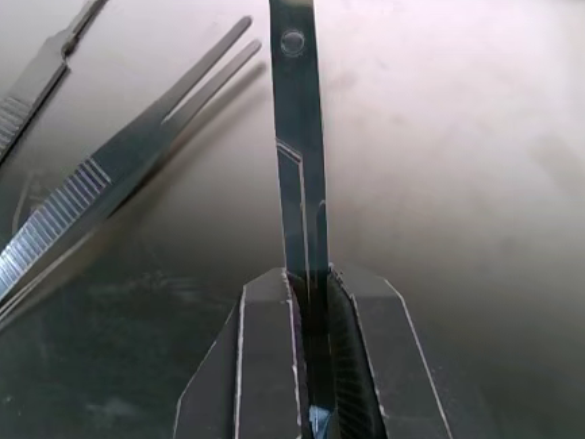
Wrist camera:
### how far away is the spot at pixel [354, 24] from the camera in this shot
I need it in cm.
The depth is 14.4 cm.

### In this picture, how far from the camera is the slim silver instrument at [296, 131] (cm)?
Estimated at 10.5 cm.

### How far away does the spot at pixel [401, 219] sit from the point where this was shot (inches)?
4.9 in or so.

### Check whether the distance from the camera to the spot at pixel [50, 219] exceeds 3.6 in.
yes

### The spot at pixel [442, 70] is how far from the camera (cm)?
Maybe 13.8 cm.

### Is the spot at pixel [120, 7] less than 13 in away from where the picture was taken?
yes

